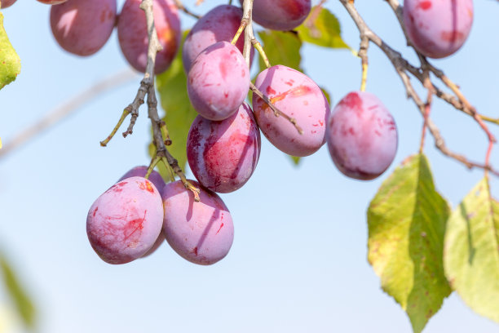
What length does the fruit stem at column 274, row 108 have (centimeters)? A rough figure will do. It's about 3 centimeters long.
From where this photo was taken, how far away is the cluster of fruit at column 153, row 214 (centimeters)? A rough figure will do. Roughly 44 centimeters from the viewpoint.
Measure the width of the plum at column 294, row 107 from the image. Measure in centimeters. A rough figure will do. 3 centimeters or so.
